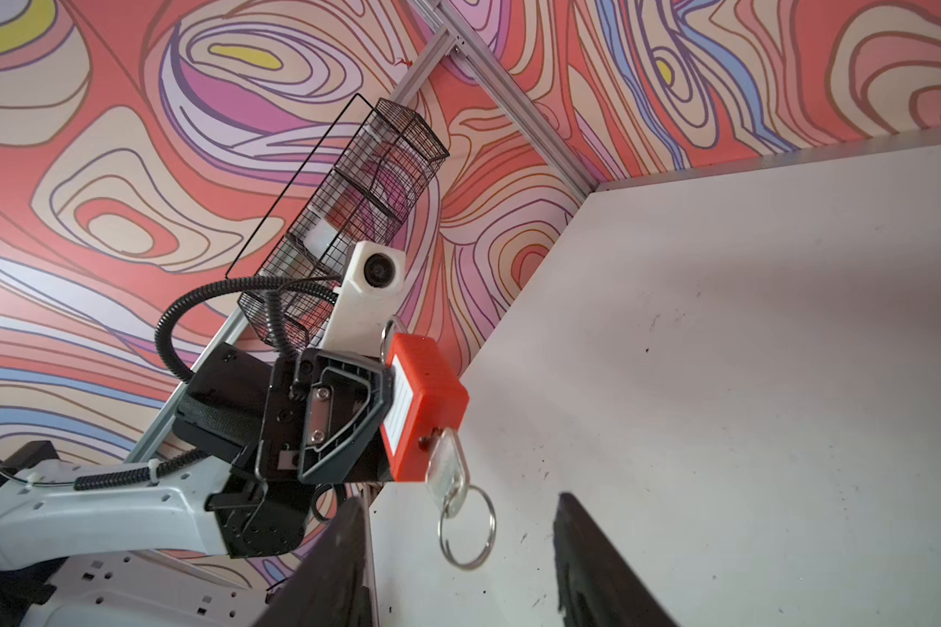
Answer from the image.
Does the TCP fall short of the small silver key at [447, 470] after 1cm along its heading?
yes
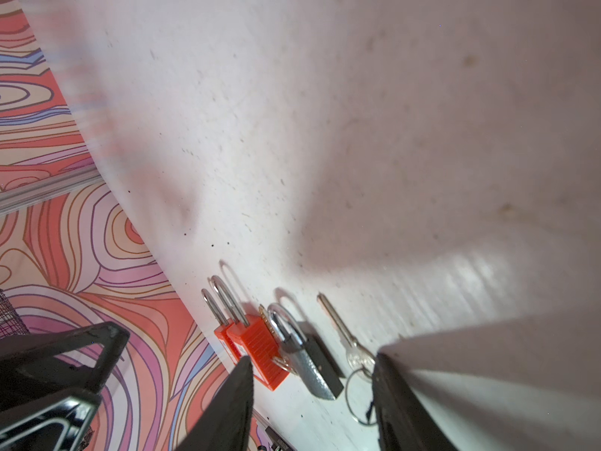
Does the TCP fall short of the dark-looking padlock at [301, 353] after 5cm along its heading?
no
